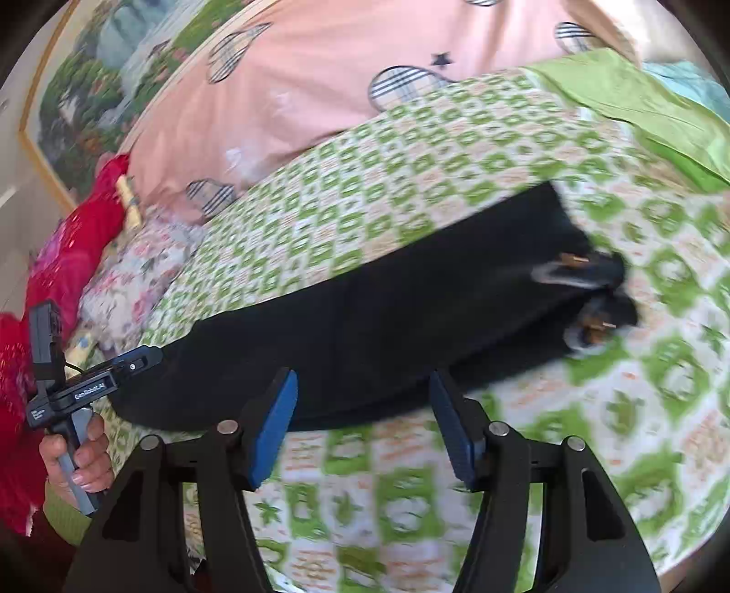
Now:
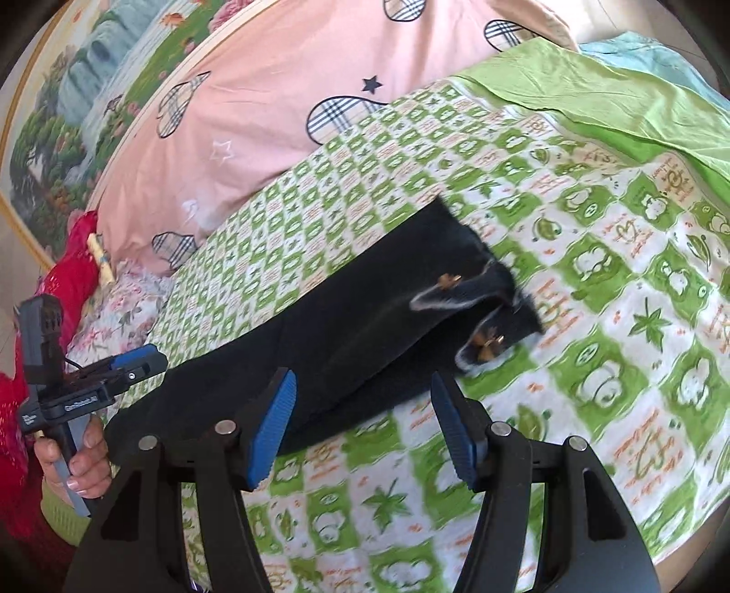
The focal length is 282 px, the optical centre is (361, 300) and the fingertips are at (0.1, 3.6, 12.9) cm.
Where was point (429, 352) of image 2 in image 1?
[538, 329]
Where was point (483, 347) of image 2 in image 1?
[594, 331]
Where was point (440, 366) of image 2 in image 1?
[548, 344]
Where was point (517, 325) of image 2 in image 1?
[619, 315]
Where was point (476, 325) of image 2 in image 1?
[580, 310]
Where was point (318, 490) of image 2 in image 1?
[392, 472]
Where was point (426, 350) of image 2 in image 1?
[536, 326]
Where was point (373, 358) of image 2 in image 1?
[477, 329]
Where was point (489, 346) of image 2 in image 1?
[603, 330]
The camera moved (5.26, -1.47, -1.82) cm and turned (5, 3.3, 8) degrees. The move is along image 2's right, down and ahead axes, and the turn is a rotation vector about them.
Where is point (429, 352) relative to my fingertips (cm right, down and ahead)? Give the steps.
Same point in image 1: (538, 329)
Lens distortion: too large to triangulate
Estimated depth: about 15.4 cm
Right of the camera = (x - centre x) * depth / focal length = (429 - 361) * 15.4 / 282 = 3.7 cm
Down from the camera = (y - centre y) * depth / focal length = (352 - 300) * 15.4 / 282 = 2.8 cm
Offset = (right, down, depth) - fingertips = (3.7, 2.8, 15.4) - (0.1, 3.6, 12.9) = (3.6, -0.8, 2.5) cm
Is that point where the fingertips would close? no
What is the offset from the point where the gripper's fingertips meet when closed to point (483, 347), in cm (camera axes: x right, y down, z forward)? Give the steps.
Same point in image 1: (594, 331)
Lens distortion: too large to triangulate
Estimated depth: about 13.3 cm
Right of the camera: about 6.2 cm
Down from the camera: about 2.4 cm
Offset = (right, down, depth) - fingertips = (6.2, 2.4, 13.3) - (0.1, 3.6, 12.9) = (6.1, -1.2, 0.4) cm
Is that point where the fingertips would close? no
